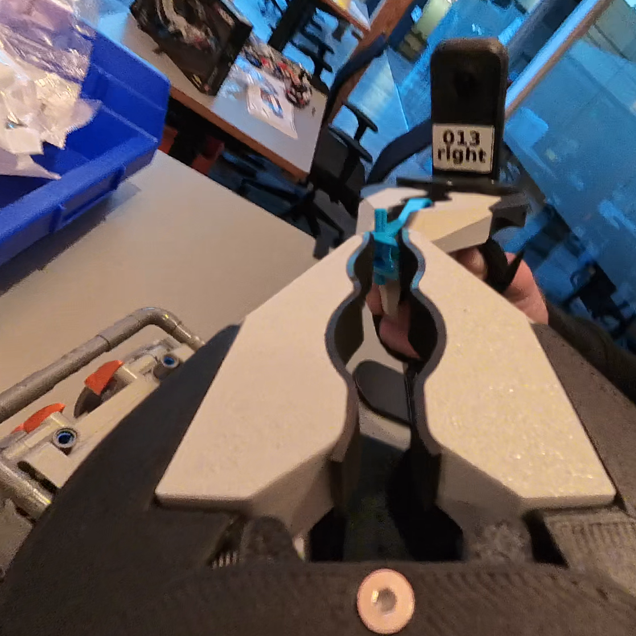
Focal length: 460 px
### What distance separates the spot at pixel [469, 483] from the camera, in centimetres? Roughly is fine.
7 centimetres

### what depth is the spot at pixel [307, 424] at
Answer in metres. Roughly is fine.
0.08 metres

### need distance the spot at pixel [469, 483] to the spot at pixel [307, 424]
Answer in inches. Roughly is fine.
1 inch

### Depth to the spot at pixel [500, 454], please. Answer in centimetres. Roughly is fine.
7 centimetres

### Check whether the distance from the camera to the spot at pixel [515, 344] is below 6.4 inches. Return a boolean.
true

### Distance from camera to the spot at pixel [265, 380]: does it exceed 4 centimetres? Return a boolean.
true

